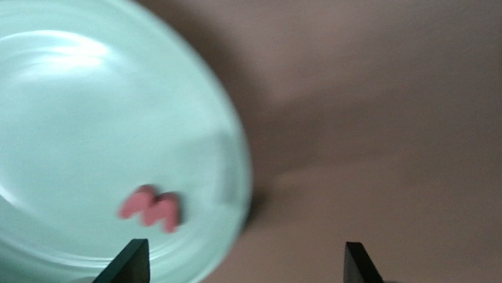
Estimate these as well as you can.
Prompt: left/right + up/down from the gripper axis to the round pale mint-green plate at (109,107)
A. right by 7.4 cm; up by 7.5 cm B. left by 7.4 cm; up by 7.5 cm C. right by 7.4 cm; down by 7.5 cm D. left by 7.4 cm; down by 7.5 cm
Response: B.

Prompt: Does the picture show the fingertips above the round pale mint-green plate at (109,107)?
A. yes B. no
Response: B.

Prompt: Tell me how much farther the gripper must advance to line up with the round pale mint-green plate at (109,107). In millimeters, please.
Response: 16 mm

